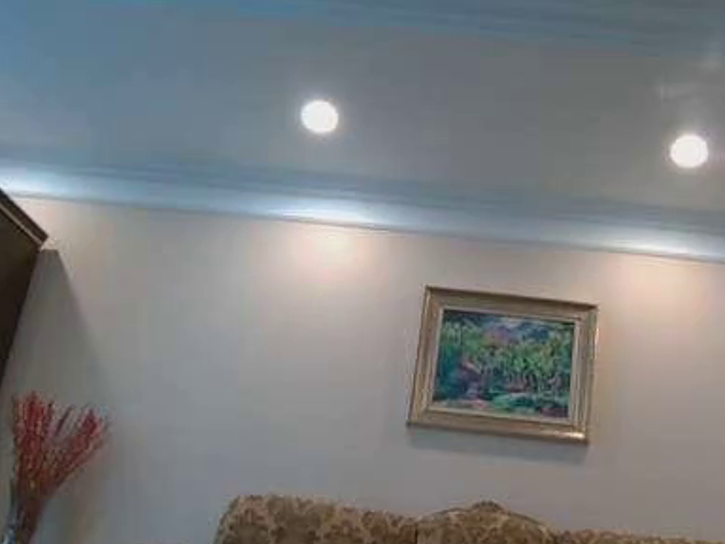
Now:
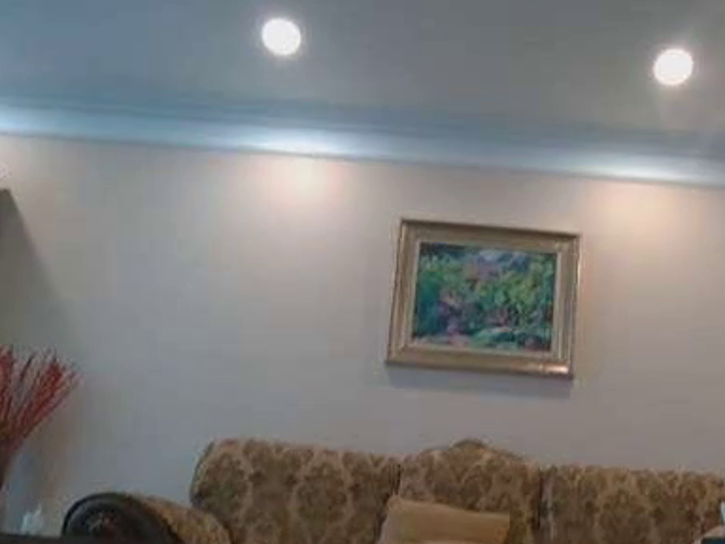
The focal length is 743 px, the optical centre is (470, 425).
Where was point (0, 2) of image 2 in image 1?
[64, 83]
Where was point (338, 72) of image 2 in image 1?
[371, 149]
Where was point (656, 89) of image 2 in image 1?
[671, 171]
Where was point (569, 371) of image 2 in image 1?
[584, 437]
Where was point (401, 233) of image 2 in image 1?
[425, 300]
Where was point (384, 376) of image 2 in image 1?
[405, 437]
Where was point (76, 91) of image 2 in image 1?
[125, 161]
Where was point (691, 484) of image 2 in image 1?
out of view
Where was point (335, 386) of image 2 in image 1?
[357, 445]
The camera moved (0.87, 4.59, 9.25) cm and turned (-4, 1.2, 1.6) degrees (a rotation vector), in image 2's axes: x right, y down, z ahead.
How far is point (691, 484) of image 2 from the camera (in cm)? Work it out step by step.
Match in image 1: out of view, so can't triangulate
Depth by eye ≈ 275.8 cm
